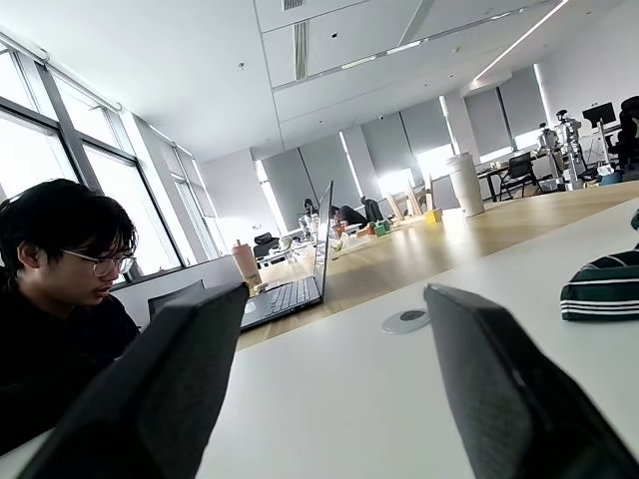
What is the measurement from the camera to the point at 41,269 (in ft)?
1.927

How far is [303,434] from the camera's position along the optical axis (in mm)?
234

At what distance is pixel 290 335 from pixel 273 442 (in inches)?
9.11

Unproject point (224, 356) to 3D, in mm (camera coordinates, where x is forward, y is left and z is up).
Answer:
(81, 27, -26)

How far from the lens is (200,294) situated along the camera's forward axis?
7.8 cm

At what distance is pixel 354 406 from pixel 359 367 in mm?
56

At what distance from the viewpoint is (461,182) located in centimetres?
105.3

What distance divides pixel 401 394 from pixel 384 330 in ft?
0.388

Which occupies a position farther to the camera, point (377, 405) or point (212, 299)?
point (377, 405)

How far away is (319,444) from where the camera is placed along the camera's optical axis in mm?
218

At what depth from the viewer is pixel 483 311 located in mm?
63

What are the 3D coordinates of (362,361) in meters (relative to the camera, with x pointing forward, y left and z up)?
(0.306, -0.037, -0.103)

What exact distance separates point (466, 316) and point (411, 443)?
164 mm

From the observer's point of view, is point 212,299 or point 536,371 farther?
point 212,299

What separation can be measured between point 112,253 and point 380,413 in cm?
66.0

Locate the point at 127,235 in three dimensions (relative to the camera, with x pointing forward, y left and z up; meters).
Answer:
(0.671, 0.442, 0.057)

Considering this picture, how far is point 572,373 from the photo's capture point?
204 mm

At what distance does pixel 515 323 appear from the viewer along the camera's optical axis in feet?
0.198

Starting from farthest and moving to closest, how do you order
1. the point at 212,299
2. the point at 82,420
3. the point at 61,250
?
1. the point at 61,250
2. the point at 212,299
3. the point at 82,420

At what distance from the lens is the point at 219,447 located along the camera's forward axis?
0.256 meters

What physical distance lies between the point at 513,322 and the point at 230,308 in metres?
0.068

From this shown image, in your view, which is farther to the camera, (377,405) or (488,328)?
(377,405)

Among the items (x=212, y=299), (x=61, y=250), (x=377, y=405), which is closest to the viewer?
(x=212, y=299)
